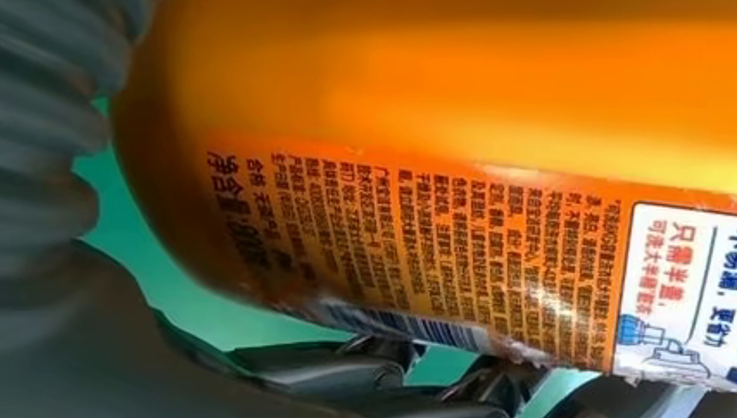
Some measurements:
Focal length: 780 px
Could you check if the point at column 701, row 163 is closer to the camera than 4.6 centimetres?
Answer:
No
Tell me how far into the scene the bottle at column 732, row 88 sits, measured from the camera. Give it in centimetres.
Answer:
Approximately 8.2 centimetres
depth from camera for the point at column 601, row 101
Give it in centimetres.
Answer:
Approximately 8.7 centimetres
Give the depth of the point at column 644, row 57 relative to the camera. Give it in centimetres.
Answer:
Approximately 8.5 centimetres
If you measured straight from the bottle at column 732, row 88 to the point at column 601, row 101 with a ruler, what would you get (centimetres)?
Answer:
Approximately 1.5 centimetres
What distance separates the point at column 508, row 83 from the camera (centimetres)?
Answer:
Approximately 9.0 centimetres
